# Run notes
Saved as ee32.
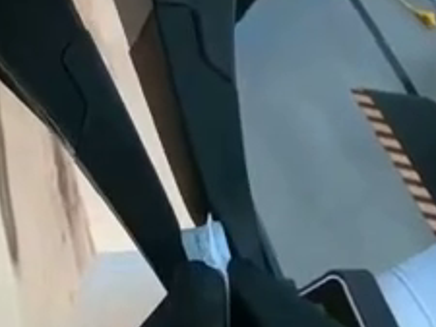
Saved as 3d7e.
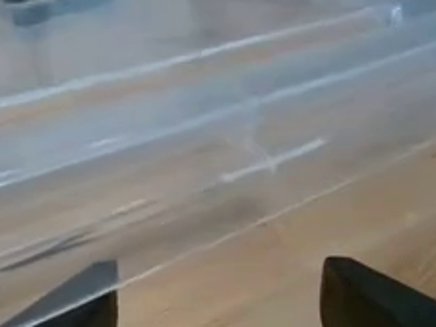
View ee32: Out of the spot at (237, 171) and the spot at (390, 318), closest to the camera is the spot at (237, 171).
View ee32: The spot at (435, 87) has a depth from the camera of 264.3 cm.
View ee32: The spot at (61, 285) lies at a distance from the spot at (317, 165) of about 160.6 cm.
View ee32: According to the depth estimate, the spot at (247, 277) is 9.5 cm from the camera.
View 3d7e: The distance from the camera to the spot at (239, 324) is 19.6 cm.
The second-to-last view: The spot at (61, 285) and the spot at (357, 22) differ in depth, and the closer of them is the spot at (61, 285).
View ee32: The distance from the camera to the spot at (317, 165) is 184.5 cm.
